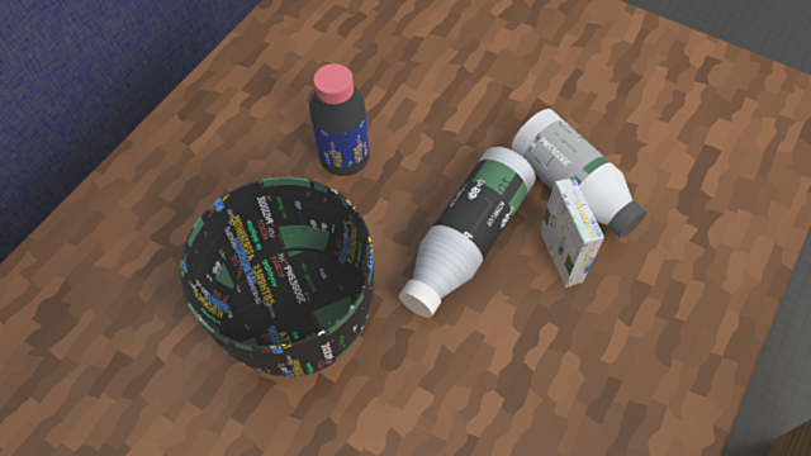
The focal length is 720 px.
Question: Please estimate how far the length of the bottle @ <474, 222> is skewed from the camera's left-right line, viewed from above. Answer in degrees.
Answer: Roughly 57°

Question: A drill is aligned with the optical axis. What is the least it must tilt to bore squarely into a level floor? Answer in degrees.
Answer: Roughly 30°

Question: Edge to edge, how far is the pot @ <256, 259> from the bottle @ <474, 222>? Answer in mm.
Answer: Roughly 21 mm

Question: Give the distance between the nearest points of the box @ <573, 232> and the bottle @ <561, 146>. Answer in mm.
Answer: Roughly 12 mm

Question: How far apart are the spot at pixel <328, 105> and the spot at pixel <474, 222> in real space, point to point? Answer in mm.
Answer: Roughly 147 mm

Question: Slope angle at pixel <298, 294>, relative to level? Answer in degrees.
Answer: Roughly 0°

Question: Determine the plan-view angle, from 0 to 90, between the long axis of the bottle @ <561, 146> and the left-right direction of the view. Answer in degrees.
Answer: Roughly 52°

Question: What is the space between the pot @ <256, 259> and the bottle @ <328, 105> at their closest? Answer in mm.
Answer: Roughly 68 mm

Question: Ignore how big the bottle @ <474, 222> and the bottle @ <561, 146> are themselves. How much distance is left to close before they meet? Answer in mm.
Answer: Roughly 9 mm

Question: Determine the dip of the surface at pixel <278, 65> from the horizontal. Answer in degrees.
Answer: Roughly 0°

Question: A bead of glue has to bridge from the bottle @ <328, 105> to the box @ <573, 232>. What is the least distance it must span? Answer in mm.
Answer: Roughly 164 mm

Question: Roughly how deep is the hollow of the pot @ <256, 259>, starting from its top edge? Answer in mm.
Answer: Roughly 92 mm

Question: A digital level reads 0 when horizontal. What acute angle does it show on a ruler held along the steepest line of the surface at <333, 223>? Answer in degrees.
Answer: Roughly 85°

